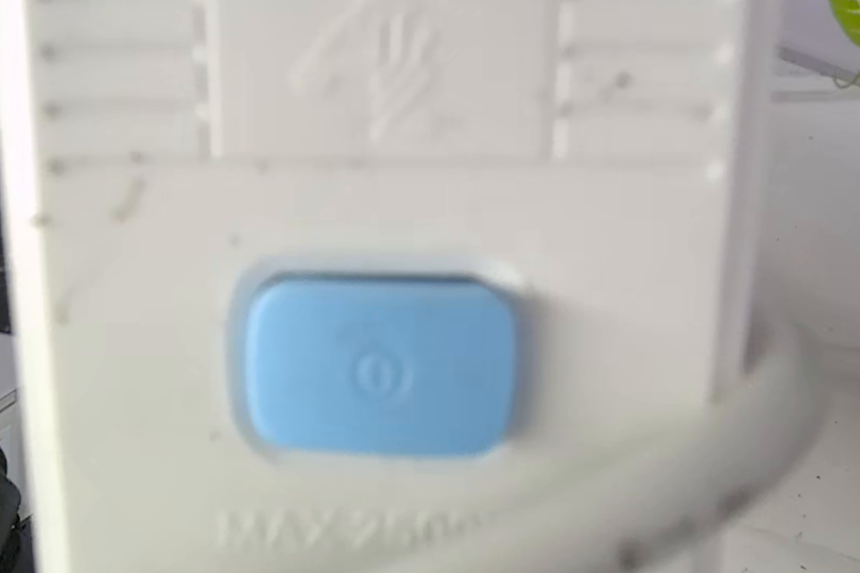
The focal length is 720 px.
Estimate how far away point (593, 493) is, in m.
0.057
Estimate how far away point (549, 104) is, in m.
0.052
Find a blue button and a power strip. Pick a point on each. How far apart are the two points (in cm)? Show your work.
Blue button: pixel (375, 361), depth ≈ 5.4 cm
Power strip: pixel (382, 45), depth ≈ 5.1 cm
Difference in the image plane ≈ 2.1 cm
Depth difference = 5.4 - 5.1 = 0.3 cm
Total distance = √(difference in the image plane² + depth difference²) = √(2.1² + 0.3²) = 2.1 cm
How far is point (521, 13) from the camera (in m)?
0.051
